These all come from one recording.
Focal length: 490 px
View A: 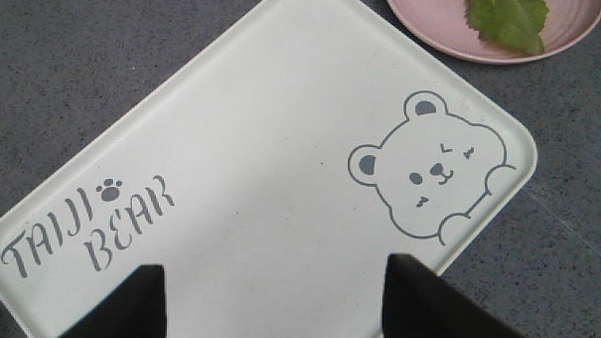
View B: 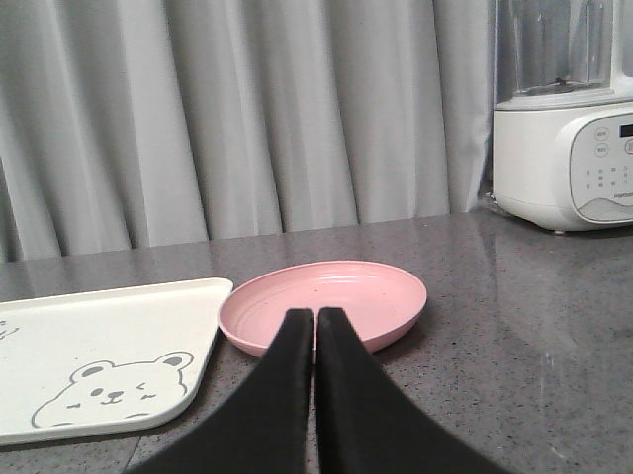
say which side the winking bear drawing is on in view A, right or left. right
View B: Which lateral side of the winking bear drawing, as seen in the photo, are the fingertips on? right
